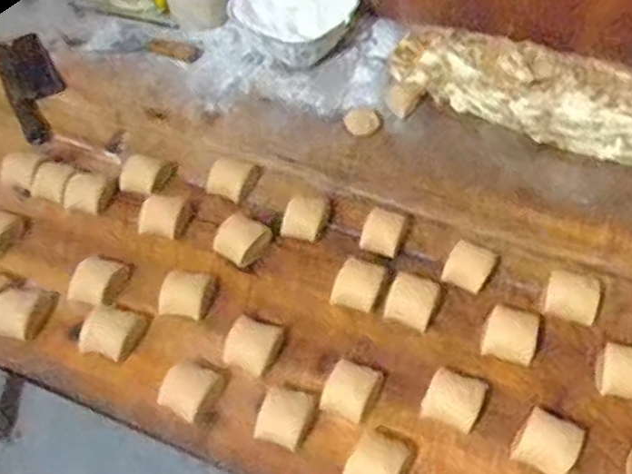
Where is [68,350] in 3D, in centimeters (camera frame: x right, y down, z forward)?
(-27.4, 12.5, 70.5)

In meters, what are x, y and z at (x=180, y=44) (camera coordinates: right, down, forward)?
(-0.219, -0.312, 1.032)

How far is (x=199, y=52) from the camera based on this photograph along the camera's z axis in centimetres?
103.2

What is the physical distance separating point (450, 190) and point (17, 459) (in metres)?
1.07

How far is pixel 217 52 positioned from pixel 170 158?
240 millimetres

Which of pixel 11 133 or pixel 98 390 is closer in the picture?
pixel 98 390

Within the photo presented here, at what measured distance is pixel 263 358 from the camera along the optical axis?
0.70 m

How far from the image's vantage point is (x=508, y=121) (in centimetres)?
94.3

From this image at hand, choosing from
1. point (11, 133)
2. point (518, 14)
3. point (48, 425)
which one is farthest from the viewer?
point (48, 425)

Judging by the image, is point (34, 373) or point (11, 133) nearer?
point (34, 373)

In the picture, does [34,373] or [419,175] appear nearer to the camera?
[34,373]

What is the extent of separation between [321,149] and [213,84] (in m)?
0.21

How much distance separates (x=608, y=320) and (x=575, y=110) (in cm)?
31.3

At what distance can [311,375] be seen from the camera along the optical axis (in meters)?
0.70

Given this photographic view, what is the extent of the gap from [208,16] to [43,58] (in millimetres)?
277

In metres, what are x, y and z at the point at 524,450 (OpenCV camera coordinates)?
(0.210, 0.215, 0.651)

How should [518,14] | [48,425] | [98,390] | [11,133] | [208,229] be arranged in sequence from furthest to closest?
[48,425], [518,14], [11,133], [208,229], [98,390]

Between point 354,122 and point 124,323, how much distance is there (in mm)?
423

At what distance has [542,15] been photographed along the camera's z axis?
1.00 metres

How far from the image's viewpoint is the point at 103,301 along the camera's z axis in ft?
2.45

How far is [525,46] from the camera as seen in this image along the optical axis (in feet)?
3.02

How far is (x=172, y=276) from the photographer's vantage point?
0.78 metres

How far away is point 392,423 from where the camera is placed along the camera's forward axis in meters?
0.68
